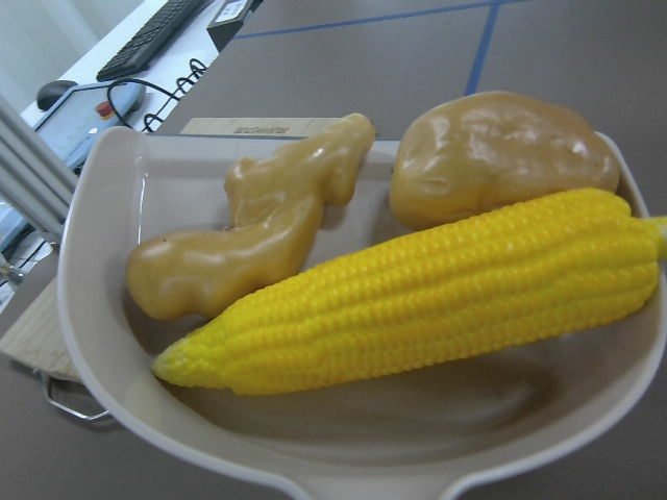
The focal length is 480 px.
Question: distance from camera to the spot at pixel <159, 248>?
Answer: 199 millimeters

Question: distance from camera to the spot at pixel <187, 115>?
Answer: 653 millimeters

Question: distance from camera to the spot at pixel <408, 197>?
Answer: 189 millimeters

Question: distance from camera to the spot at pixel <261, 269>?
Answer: 196 millimeters

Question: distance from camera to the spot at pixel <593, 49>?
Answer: 491 millimeters

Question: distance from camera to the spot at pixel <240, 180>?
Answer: 220 millimeters

